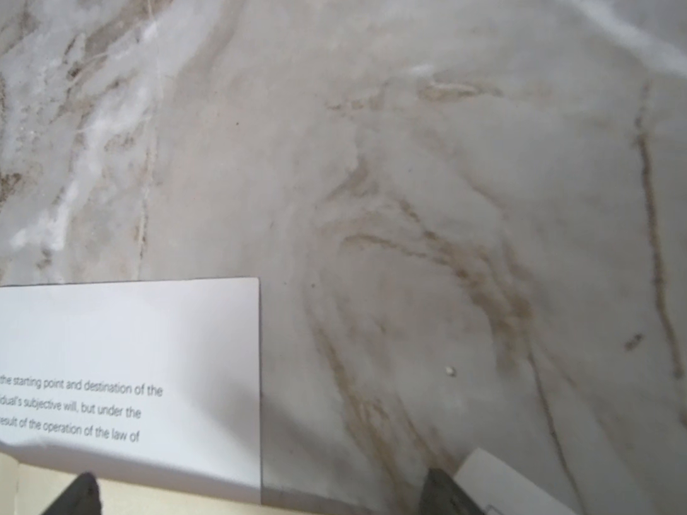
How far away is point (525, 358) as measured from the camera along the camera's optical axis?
0.339ft

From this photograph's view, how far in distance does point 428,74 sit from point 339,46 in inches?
1.00

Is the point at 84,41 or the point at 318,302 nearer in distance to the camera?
the point at 318,302

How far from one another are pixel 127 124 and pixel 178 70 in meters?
0.024

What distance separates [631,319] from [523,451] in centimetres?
3.4

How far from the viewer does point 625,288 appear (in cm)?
10.2

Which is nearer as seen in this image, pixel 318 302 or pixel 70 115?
pixel 318 302

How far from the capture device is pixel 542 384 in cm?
10.2

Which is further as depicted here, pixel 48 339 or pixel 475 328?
pixel 48 339

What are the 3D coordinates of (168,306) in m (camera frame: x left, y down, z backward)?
(0.053, 0.014, -0.119)

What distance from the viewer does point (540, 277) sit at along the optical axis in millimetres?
105

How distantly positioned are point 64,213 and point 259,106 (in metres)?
0.076

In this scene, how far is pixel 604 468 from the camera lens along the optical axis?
0.099m

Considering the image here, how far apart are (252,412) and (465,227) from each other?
0.070 meters

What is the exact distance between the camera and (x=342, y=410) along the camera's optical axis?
0.108 meters

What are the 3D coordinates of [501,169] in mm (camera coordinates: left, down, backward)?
(-35, -19, -108)

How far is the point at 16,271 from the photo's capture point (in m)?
0.131

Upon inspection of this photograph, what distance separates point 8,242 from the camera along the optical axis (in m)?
0.133

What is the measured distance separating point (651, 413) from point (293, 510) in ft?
0.263

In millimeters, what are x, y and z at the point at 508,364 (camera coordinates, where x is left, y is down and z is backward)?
(-35, 22, -104)

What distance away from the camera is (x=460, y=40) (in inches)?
4.45
